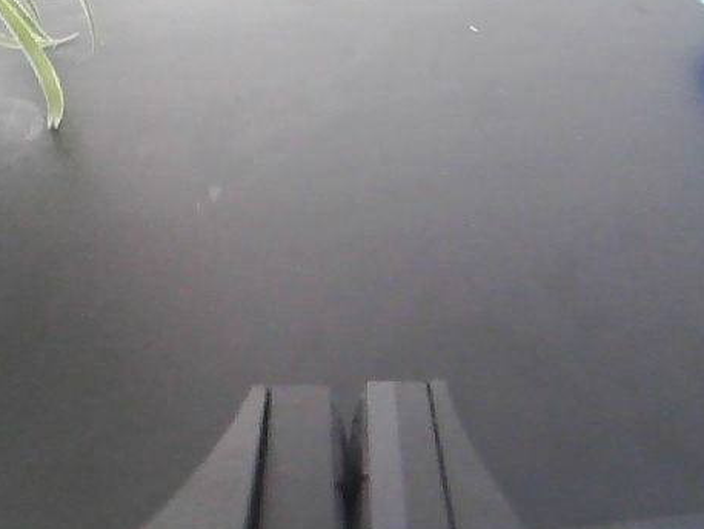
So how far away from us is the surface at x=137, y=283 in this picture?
Its depth is about 38.2 centimetres.
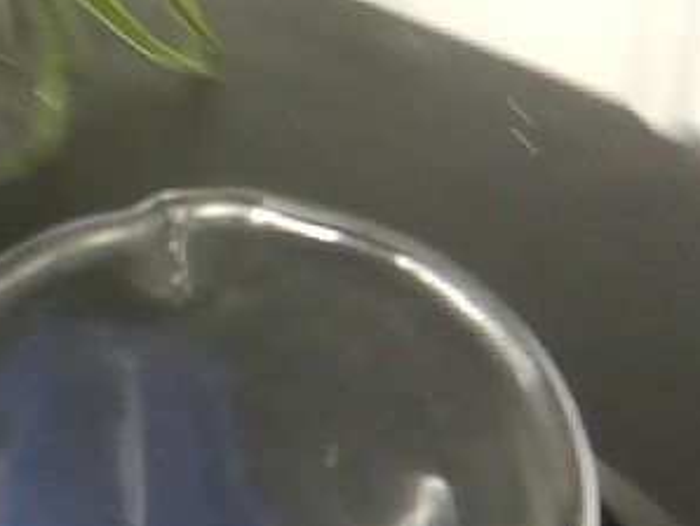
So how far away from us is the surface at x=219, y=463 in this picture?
Its depth is about 12.1 centimetres.
